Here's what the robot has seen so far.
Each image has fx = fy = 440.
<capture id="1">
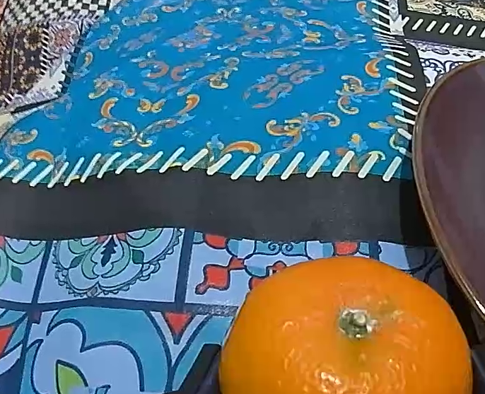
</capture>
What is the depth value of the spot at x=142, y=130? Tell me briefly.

0.199 m.

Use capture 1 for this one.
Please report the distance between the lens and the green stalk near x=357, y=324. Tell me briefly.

0.081 m.

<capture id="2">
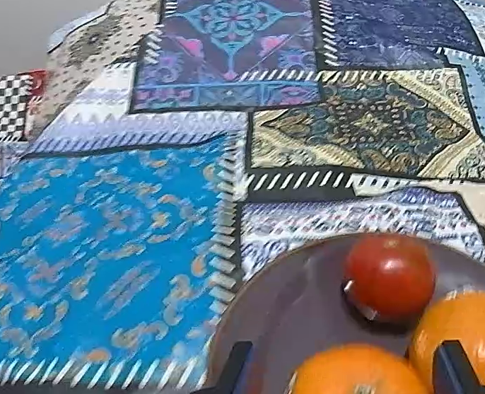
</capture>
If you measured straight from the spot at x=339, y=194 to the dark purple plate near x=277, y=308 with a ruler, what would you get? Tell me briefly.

Roughly 0.131 m in a straight line.

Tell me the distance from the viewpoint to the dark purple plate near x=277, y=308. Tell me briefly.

Its depth is about 0.223 m.

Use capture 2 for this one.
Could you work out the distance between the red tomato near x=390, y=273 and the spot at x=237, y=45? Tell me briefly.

It comes to 0.357 m.

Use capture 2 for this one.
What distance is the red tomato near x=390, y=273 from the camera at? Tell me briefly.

I'd estimate 0.205 m.

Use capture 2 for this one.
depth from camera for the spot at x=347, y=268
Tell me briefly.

Looks like 0.222 m.

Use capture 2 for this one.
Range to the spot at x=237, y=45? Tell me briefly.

Close to 0.480 m.

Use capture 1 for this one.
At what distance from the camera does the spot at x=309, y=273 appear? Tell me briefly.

About 0.095 m.

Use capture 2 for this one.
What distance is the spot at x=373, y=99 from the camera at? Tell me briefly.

Looks like 0.440 m.

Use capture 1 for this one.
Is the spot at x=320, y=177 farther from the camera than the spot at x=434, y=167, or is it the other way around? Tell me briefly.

The spot at x=320, y=177.

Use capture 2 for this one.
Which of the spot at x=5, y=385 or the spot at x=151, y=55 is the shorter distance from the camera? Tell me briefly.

Looks like the spot at x=5, y=385.

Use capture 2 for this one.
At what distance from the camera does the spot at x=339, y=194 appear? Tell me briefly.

Approximately 0.325 m.

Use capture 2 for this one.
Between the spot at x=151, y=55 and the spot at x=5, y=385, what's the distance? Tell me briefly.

Somewhere around 0.367 m.

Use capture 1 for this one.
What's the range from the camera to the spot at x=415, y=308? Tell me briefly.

0.086 m.

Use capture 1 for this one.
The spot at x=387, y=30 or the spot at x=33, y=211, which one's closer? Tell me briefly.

The spot at x=33, y=211 is nearer the lens.

